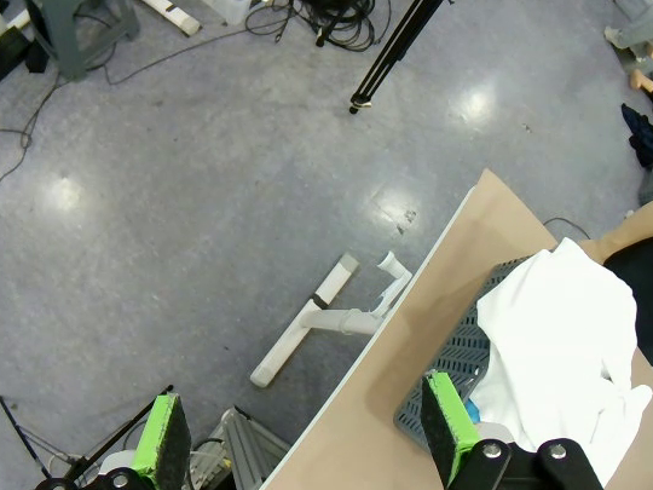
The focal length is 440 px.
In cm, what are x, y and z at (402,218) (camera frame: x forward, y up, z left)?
(155.5, 9.6, -27.2)

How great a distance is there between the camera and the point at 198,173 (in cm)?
137.3

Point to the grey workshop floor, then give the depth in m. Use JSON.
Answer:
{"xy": [169, 186], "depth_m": 1.341}

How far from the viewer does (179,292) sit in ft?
4.293

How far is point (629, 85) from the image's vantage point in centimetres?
221.6

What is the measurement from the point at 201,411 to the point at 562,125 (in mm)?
2030

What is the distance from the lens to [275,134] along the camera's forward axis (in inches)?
57.62

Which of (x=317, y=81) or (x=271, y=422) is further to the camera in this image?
(x=317, y=81)

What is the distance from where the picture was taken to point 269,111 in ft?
4.820

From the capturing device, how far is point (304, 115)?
4.932 ft

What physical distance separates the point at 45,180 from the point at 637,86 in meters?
3.184

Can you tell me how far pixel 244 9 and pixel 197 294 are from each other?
103.2 centimetres

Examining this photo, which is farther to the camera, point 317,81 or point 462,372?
point 317,81

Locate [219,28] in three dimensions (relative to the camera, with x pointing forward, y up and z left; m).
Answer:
(1.465, 0.813, 0.392)

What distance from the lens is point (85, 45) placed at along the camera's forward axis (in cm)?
131.9

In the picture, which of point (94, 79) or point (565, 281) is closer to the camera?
point (565, 281)

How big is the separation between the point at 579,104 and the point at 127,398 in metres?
2.450

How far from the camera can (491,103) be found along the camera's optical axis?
5.783 ft
